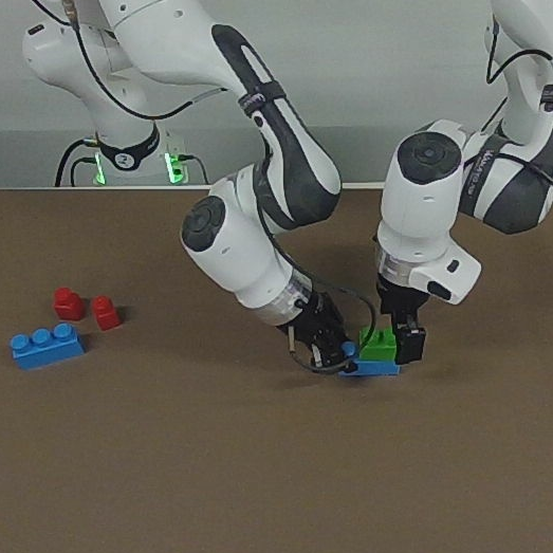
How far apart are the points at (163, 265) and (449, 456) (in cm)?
57.8
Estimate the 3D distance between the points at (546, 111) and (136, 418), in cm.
69.3
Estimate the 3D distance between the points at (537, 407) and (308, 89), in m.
1.19
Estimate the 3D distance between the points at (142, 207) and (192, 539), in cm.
62.8
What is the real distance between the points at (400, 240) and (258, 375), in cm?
36.4
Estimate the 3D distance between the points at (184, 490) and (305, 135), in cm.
50.3
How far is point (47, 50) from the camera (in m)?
1.07
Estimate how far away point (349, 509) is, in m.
0.88
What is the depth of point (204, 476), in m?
0.91
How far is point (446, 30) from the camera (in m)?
1.68
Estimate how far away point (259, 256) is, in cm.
77.7
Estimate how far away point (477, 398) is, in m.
0.99
